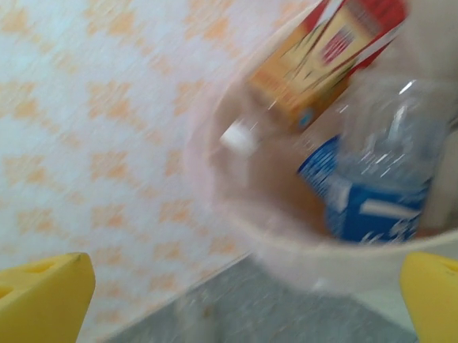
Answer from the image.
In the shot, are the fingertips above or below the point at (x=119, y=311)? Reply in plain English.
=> In the shot, the fingertips are above the point at (x=119, y=311).
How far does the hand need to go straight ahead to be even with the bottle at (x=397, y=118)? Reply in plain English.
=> 11.6 centimeters forward.
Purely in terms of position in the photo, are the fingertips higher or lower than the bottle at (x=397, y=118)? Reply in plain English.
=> The fingertips are lower in the photo.
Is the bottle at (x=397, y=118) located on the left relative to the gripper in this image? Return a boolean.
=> False
